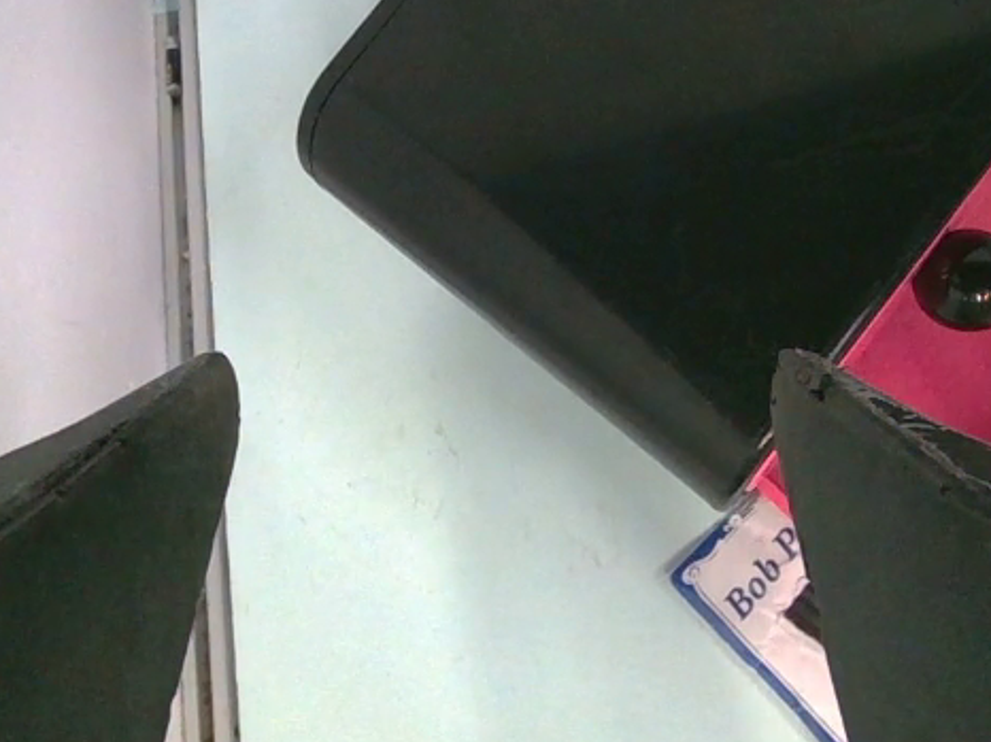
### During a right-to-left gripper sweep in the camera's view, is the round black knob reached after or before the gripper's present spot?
before

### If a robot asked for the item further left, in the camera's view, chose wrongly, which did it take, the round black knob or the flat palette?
the round black knob

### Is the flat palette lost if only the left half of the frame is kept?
yes

